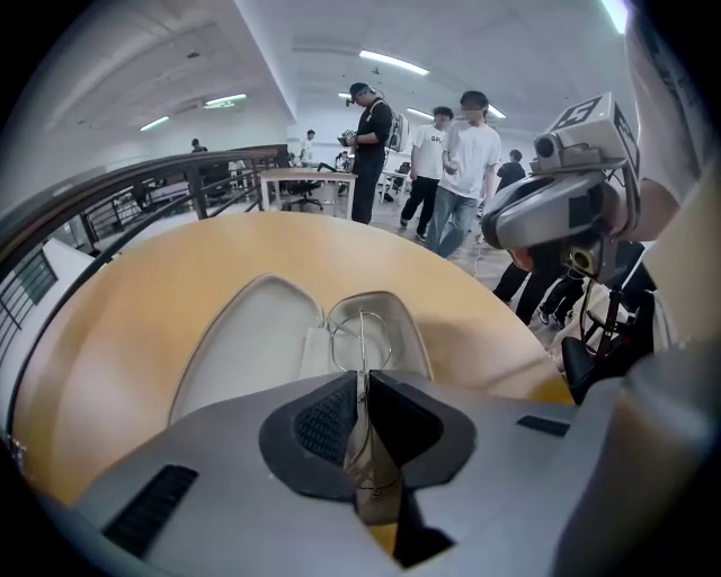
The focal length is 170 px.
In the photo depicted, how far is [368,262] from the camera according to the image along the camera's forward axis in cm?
27.2

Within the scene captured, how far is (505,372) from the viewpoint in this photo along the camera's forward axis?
146mm

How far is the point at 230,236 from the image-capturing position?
11.39 inches

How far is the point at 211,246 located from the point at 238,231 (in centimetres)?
7.1

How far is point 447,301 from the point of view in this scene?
22.5 cm

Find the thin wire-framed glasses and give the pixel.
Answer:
[361, 338]

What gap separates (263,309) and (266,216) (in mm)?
362

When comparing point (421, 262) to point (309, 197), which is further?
point (309, 197)

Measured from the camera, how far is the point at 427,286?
0.243 meters

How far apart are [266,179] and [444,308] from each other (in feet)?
5.995

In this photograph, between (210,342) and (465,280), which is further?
(465,280)

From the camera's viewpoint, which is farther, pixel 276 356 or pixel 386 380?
pixel 276 356

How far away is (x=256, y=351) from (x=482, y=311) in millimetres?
278

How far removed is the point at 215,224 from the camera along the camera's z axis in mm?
327

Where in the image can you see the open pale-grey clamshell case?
(250, 352)

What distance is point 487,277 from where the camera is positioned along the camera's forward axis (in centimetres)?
176.5

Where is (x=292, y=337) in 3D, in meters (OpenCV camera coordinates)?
(-0.057, 0.041, 0.134)

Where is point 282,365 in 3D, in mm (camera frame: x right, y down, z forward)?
(-61, 61, 120)

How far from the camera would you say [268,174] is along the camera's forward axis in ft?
4.401
